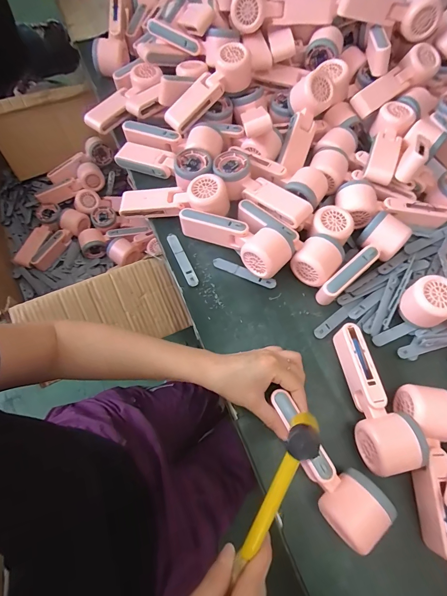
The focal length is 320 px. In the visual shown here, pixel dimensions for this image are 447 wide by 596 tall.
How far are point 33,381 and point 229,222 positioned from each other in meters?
0.318

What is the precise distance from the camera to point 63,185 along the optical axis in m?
0.763

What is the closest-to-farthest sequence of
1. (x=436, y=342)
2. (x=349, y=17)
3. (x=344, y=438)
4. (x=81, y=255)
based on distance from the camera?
(x=344, y=438), (x=436, y=342), (x=349, y=17), (x=81, y=255)

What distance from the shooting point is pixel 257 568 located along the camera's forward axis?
0.850 feet

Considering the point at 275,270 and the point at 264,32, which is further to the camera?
the point at 264,32

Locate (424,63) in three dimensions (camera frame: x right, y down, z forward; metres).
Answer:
(0.328, -0.384, 0.517)

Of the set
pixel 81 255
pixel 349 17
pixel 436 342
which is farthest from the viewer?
pixel 81 255

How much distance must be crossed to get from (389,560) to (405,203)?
1.483ft

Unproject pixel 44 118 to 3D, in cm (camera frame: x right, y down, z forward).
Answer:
(-42.8, -42.9, 75.8)

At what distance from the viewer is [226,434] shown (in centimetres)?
59.5

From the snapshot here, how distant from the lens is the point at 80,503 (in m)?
0.401

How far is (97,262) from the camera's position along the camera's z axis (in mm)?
762

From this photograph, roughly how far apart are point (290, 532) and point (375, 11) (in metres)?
0.749

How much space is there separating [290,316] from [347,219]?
160 mm

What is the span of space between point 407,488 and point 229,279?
13.27 inches

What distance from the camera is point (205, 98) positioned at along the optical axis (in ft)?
1.671

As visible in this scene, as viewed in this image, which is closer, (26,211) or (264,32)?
(264,32)

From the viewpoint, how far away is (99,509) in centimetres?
40.3

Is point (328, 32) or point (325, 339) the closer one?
point (325, 339)

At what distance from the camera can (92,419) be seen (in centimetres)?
50.6

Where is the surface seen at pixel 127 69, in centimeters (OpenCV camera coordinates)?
(-17.2, -40.8, 56.6)

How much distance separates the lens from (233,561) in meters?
0.270

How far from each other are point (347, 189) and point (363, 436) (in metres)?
0.344
